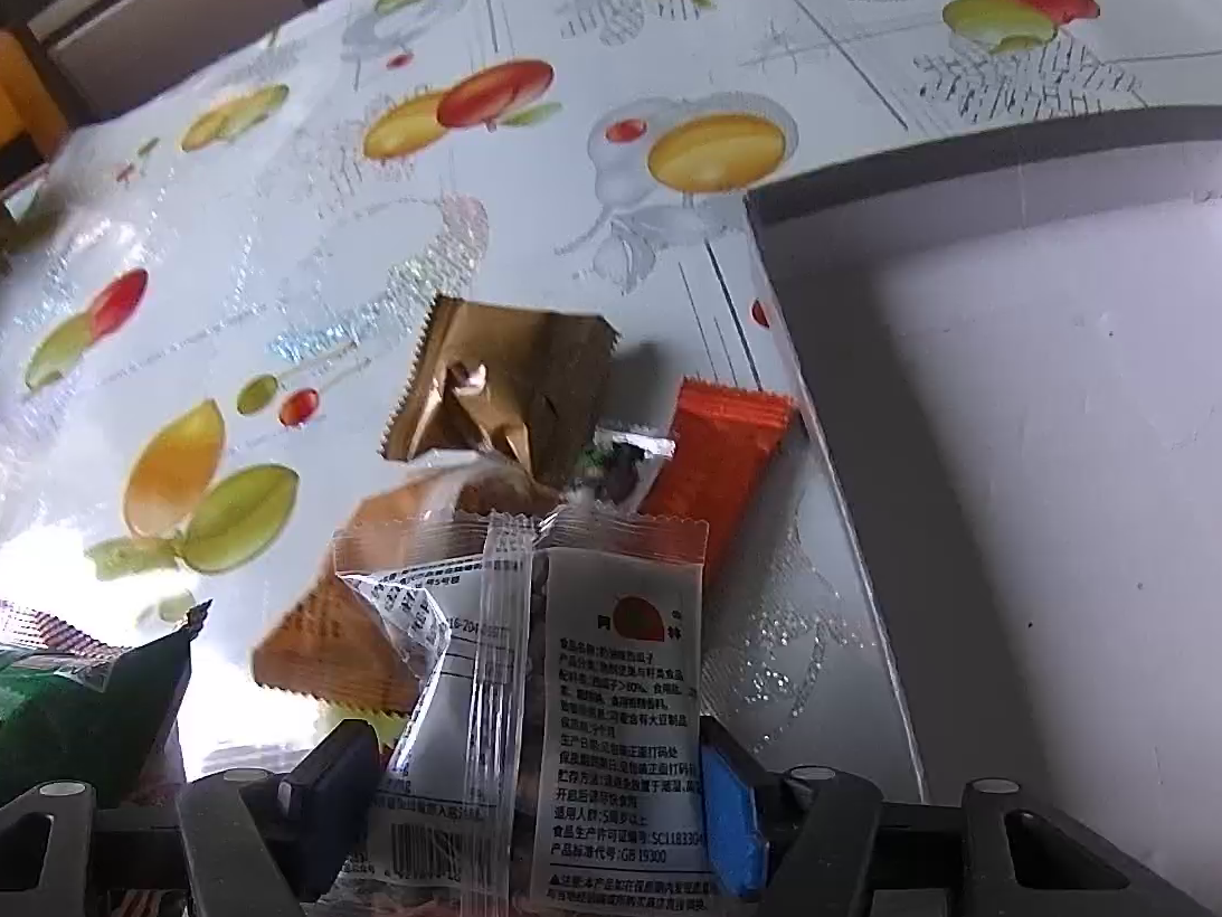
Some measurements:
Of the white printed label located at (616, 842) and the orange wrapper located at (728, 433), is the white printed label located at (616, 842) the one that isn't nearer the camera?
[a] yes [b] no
b
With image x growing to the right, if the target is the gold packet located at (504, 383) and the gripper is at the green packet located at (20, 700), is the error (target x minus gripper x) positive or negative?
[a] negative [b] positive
b
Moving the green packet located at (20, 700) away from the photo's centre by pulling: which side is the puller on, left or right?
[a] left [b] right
a
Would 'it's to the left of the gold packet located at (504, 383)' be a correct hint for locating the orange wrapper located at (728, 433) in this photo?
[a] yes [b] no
b
